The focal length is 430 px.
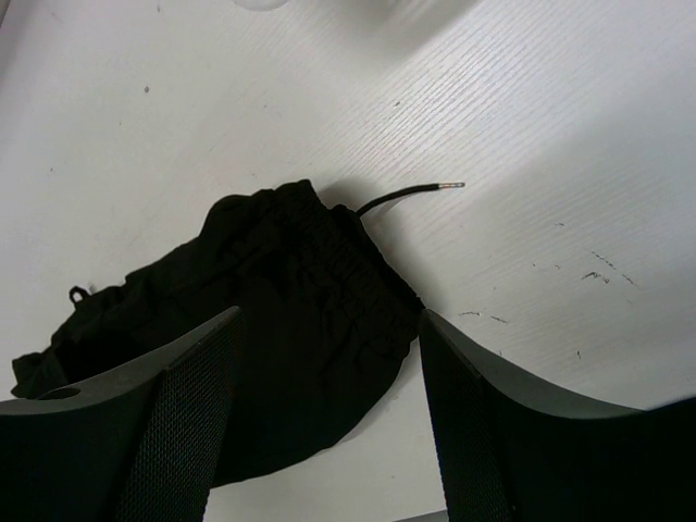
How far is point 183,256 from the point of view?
1.102 ft

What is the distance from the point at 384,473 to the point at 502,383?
348 mm

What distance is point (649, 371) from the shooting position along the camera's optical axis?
269 mm

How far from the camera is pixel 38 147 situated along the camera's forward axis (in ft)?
1.740

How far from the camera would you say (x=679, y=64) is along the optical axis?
229 millimetres

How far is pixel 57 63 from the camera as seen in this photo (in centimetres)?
47.6

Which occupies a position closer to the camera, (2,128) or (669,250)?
(669,250)

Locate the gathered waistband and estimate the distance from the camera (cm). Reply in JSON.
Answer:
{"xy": [353, 272], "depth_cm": 30.0}

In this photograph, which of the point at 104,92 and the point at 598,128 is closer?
the point at 598,128

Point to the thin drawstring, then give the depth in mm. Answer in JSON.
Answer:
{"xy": [408, 193], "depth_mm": 317}

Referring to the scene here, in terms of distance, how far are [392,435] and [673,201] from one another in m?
0.273

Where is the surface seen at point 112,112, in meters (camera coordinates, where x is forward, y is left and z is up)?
(0.451, 0.252, 0.166)

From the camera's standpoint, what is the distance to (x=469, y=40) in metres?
0.274

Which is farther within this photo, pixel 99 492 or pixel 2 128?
pixel 2 128

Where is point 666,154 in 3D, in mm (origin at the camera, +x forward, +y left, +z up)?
(240, -181, 64)

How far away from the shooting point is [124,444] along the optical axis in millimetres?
72

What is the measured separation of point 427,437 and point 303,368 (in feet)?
0.394

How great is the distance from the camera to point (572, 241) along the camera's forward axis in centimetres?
27.3

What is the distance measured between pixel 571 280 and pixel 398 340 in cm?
12.5
